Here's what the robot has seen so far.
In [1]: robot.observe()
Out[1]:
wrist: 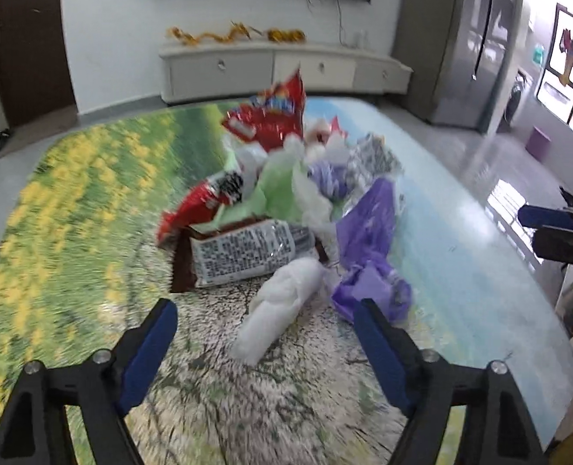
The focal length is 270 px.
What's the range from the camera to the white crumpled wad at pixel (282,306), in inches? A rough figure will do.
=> 6
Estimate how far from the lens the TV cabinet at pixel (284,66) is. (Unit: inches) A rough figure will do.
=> 54
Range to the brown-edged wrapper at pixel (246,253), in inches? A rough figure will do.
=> 7
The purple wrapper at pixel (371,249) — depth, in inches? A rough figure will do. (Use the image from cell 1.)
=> 7
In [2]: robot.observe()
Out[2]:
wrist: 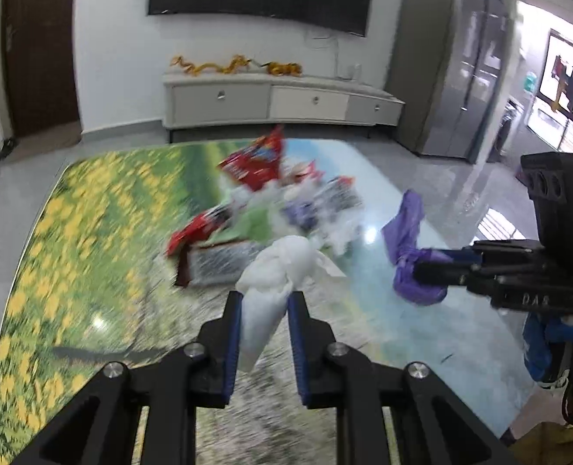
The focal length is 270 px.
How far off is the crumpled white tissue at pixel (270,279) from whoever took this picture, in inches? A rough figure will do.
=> 5
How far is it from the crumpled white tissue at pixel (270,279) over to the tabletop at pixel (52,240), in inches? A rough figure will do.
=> 12
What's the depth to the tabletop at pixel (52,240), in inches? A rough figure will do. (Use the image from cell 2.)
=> 10
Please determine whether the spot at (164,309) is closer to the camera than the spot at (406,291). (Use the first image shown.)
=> yes
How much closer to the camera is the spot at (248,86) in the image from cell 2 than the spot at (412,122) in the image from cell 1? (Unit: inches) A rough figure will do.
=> 14
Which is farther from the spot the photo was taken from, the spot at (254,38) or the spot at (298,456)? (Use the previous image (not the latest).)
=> spot at (254,38)
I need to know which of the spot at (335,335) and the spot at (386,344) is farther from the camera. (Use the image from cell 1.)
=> spot at (335,335)
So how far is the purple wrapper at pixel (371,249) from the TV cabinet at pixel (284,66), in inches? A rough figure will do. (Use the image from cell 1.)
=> 61
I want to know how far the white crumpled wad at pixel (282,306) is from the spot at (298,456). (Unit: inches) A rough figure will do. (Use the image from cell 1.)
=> 4
